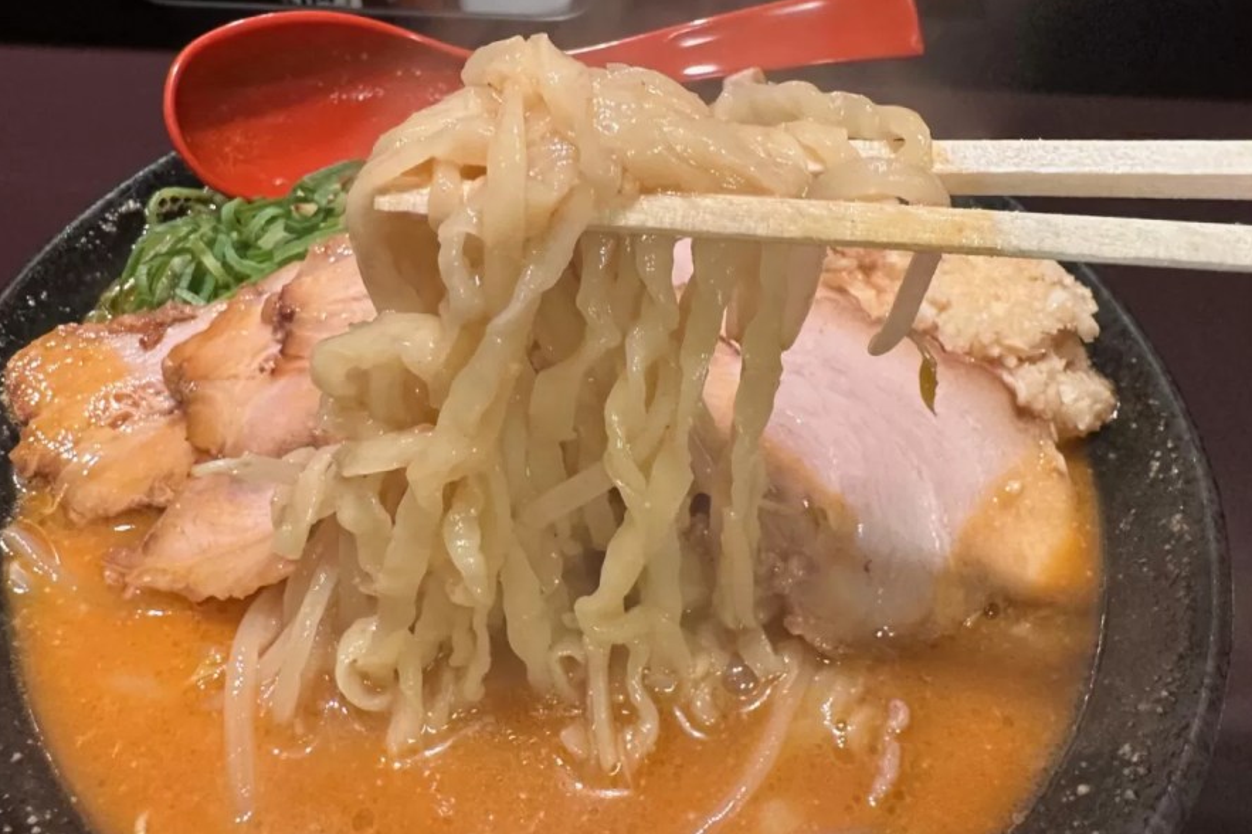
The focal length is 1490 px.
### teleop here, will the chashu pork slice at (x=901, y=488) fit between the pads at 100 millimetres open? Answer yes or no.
Yes

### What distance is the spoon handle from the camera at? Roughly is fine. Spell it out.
Three hundred forty-one millimetres

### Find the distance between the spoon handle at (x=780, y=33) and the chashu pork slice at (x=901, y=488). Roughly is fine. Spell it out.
One hundred twenty-two millimetres

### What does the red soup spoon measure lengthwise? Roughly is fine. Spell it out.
One hundred seventy-one millimetres

